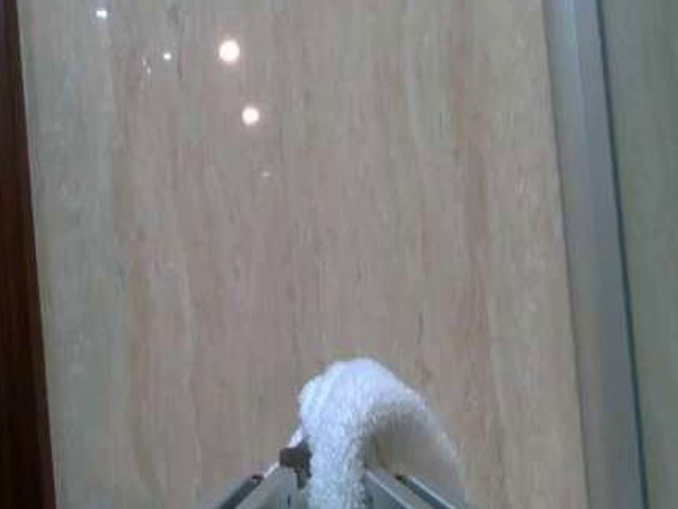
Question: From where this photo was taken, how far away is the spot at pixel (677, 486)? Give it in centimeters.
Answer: It's about 45.6 cm away.

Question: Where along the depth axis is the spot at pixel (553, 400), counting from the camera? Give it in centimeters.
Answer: Depth: 47.5 cm.

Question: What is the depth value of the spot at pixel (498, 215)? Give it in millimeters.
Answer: 483 mm from the camera.

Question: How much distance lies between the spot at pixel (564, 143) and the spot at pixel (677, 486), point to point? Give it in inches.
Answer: ~9.6 in

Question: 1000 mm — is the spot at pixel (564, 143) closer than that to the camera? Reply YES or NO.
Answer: YES

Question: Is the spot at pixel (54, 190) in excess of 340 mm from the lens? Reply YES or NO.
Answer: YES

